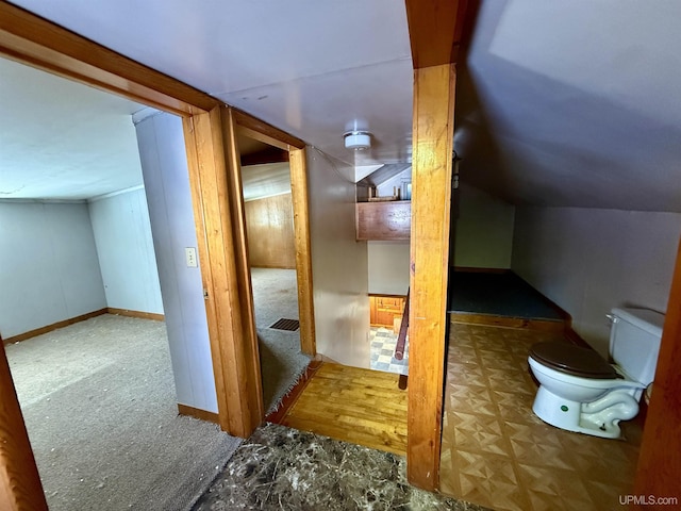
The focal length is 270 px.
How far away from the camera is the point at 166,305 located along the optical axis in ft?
5.75

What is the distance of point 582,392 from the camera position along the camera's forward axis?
5.18ft

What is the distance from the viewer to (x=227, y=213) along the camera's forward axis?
1469mm

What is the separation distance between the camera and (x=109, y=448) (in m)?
1.60

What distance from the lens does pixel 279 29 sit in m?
0.83

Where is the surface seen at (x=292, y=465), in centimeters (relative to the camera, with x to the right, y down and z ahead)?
(-26, 113, 146)

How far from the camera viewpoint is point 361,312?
4.29 m

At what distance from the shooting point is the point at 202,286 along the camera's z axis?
1.58 meters

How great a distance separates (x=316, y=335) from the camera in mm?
2594

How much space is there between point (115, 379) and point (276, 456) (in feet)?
5.75

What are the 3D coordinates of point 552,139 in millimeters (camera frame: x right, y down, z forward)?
(1132, -616, 1450)

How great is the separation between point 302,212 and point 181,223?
3.29ft

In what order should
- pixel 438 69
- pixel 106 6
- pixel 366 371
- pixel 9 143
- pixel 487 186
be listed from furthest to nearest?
pixel 487 186
pixel 366 371
pixel 9 143
pixel 438 69
pixel 106 6

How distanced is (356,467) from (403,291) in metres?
3.86

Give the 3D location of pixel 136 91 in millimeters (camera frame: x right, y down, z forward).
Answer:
(-826, -666, 1102)

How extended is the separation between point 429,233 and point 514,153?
4.71 ft

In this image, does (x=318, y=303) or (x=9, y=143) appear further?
(x=318, y=303)

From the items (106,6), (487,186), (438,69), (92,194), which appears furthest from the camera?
(487,186)

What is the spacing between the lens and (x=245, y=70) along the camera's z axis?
3.56 feet

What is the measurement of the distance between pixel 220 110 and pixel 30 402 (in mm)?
2584

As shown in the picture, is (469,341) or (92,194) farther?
(92,194)

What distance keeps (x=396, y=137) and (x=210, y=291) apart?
1.81 m

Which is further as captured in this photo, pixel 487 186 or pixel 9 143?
pixel 487 186
